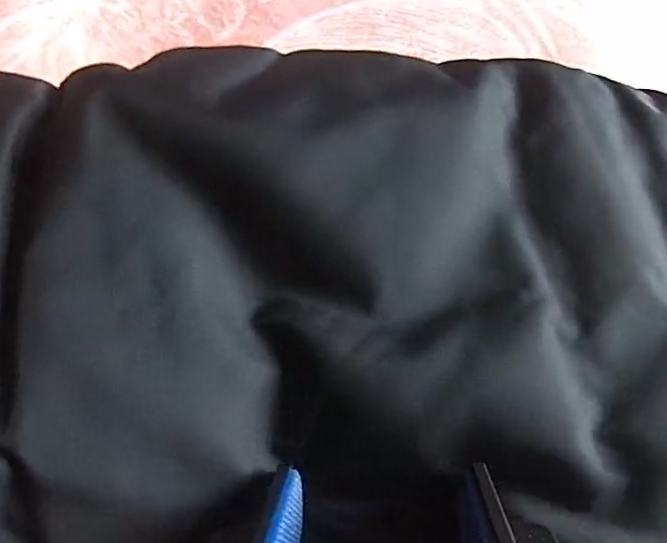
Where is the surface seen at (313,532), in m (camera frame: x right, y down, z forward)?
(-0.005, 0.054, 0.105)

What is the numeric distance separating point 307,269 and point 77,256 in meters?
0.054

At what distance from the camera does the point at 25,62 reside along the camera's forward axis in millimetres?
211

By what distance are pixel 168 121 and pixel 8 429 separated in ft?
0.278

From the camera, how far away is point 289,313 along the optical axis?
0.121 metres

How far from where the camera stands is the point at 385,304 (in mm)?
125

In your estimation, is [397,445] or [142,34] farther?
[142,34]

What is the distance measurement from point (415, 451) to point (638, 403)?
0.196 ft

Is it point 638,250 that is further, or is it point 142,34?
point 142,34

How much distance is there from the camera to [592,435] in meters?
0.113

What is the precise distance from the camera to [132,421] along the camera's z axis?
102mm

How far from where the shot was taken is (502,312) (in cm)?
12.8

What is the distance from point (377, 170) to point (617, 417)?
0.284 ft

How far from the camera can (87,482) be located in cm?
9.4

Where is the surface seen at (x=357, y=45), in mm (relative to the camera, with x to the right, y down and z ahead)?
(9, -101, 230)

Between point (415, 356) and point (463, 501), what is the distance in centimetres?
3.4

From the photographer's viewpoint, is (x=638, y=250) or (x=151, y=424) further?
(x=638, y=250)

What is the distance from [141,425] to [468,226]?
3.62 inches

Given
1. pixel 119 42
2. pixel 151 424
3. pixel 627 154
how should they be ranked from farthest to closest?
pixel 119 42
pixel 627 154
pixel 151 424

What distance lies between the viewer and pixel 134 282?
116mm

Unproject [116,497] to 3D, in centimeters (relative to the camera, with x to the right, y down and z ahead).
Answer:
(-4.3, 4.2, 9.4)

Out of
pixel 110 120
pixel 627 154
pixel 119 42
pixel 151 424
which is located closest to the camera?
pixel 151 424

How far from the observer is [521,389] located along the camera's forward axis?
0.117m
